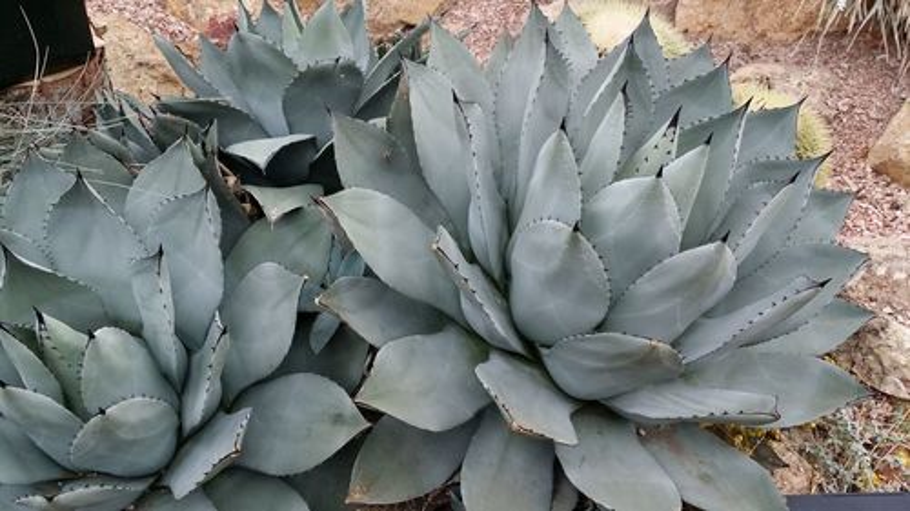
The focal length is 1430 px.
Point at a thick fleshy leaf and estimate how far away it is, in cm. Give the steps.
Location: (519, 91)
Edge pixels: (505, 195), (534, 8)
Span in pixels = sqrt((534 - 505)^2 + (195 - 8)^2) = 189 px
Actual span: about 26.8 cm
Distance from the camera = focal length * actual span / span in pixels = 1430 * 26.8 / 189 = 202.8 cm
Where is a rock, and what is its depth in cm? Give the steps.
Location: (135, 60)
Edge pixels: (97, 15), (164, 95)
Span in pixels = sqrt((164 - 97)^2 + (95 - 15)^2) = 104 px
Actual span: about 26.8 cm
Distance from the camera = focal length * actual span / span in pixels = 1430 * 26.8 / 104 = 368.5 cm
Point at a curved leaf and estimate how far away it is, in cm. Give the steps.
Location: (608, 364)
Edge pixels: (546, 366), (681, 362)
Span in pixels = sqrt((681 - 546)^2 + (366 - 362)^2) = 135 px
Actual span: about 16.9 cm
Distance from the camera = focal length * actual span / span in pixels = 1430 * 16.9 / 135 = 179.0 cm
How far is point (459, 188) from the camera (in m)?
1.949
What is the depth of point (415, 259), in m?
1.882
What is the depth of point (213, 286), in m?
1.880
